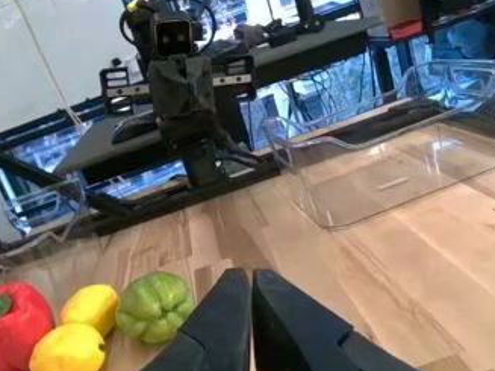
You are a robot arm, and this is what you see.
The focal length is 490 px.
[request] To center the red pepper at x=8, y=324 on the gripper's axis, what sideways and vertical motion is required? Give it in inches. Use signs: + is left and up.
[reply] [+7.5, -7.6]
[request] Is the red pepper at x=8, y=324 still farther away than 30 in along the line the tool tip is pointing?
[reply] No.
